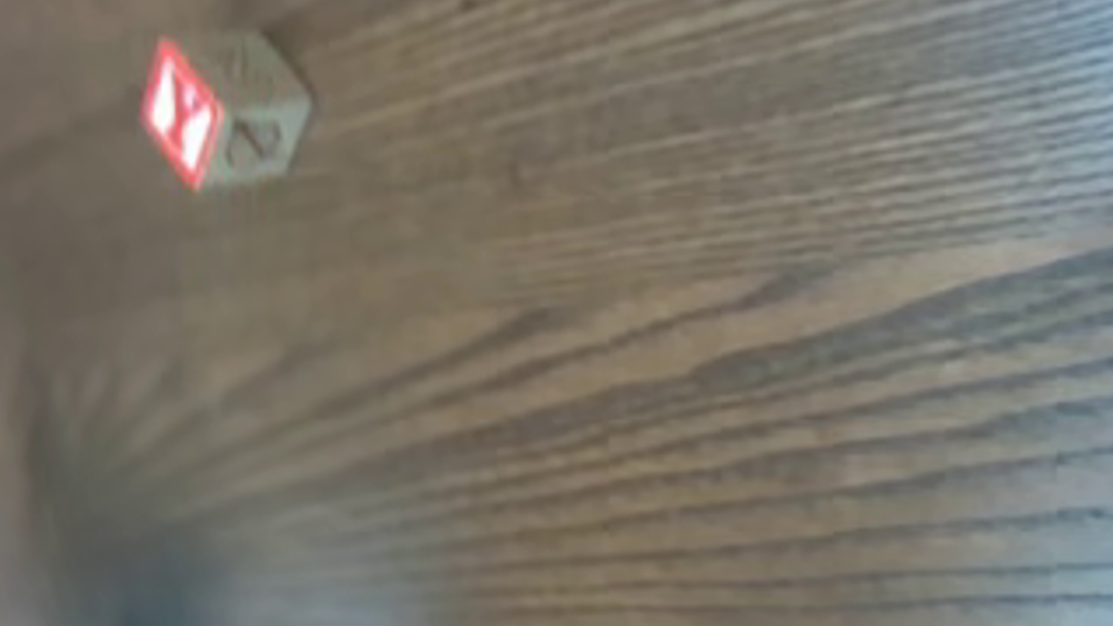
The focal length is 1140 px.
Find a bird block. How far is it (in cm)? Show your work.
Position in the image: (225, 92)
Edge pixels: (141, 117), (309, 103)
Apparent span = √((309 − 141)² + (117 − 103)²) = 169 px
True span ≈ 4.7 cm
Depth = focal length × true span ÷ apparent span = 1140 × 4.7 ÷ 169 = 31.7 cm
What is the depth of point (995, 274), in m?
0.209
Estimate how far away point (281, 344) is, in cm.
35.9
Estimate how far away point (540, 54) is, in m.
0.261
